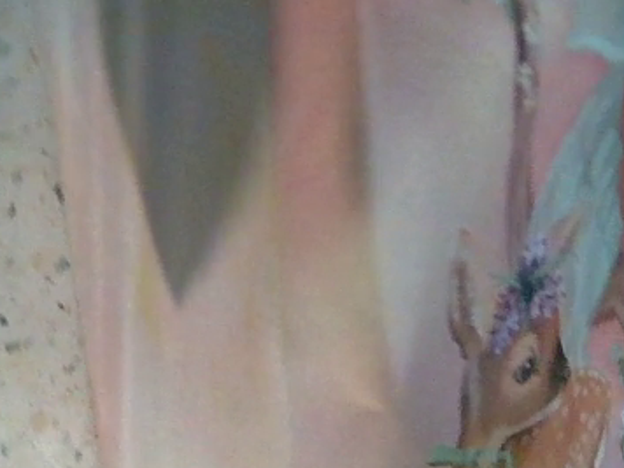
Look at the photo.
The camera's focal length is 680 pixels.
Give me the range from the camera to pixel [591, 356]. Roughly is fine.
10 cm
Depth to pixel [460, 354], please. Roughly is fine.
8 cm
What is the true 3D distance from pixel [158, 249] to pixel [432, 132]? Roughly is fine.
5 cm
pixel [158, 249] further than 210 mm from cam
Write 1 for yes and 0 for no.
0
